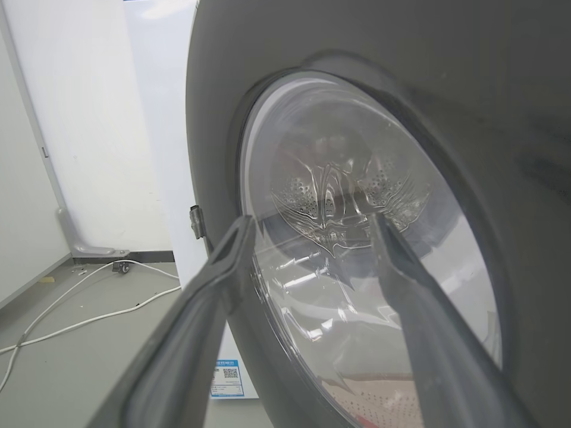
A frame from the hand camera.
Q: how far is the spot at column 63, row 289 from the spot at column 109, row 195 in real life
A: About 36.7cm apart.
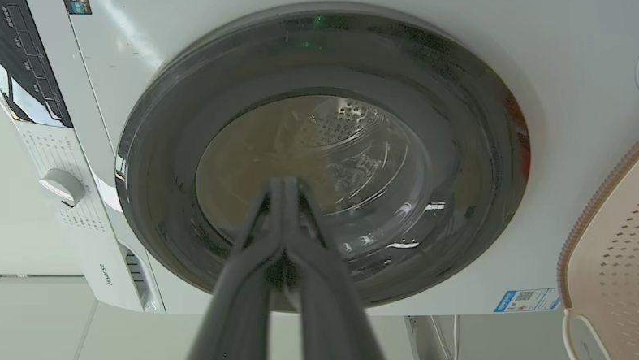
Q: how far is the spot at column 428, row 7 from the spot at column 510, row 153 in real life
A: About 18.7cm apart.
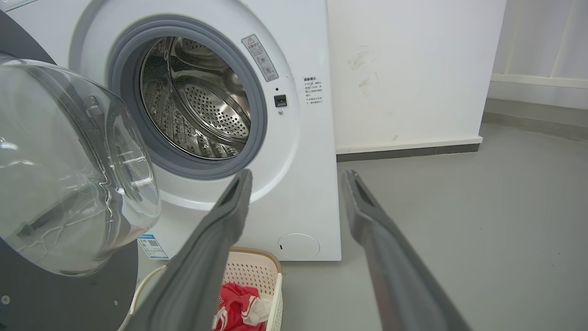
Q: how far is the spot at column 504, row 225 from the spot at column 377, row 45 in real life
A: About 74.9cm apart.
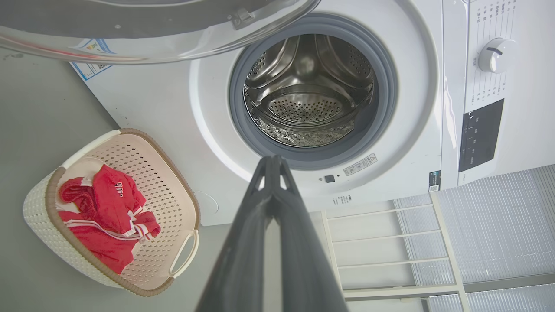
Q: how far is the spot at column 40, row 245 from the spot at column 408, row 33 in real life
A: About 74.6cm apart.
